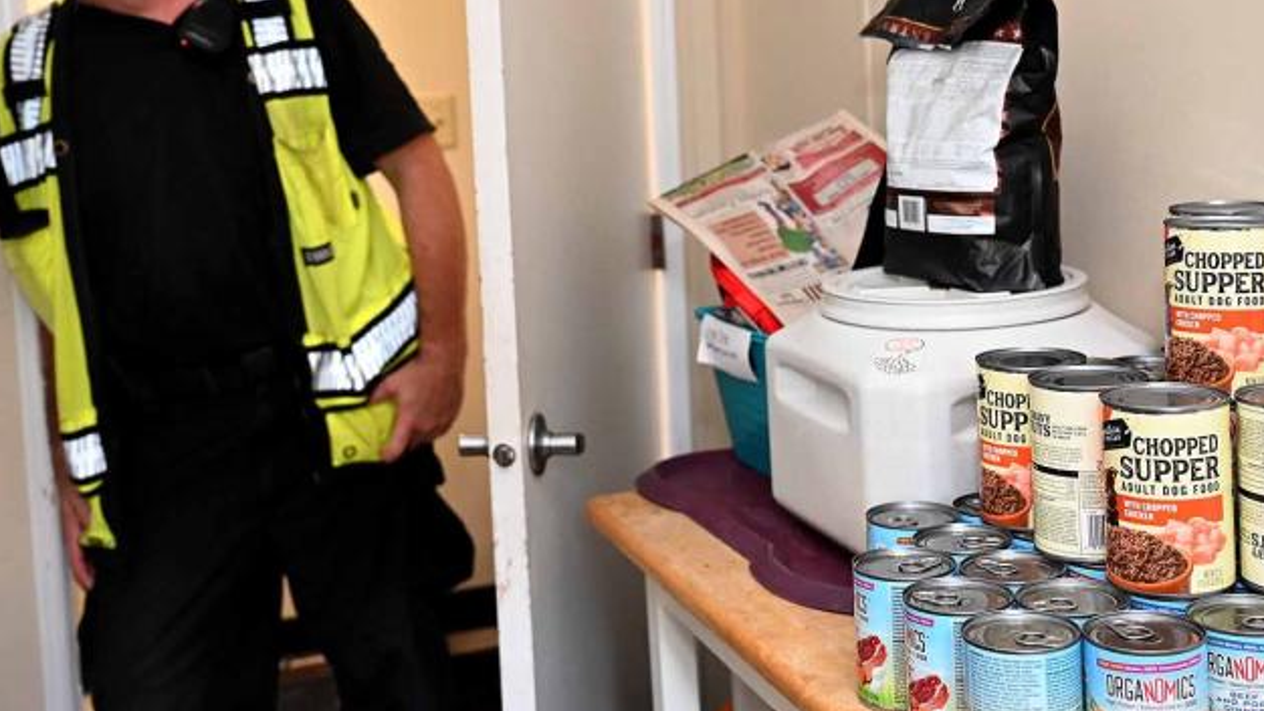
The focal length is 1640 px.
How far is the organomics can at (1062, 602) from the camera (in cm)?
99.7
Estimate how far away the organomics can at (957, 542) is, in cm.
114.0
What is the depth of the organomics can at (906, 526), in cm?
117.7
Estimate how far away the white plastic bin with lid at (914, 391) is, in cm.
126.7
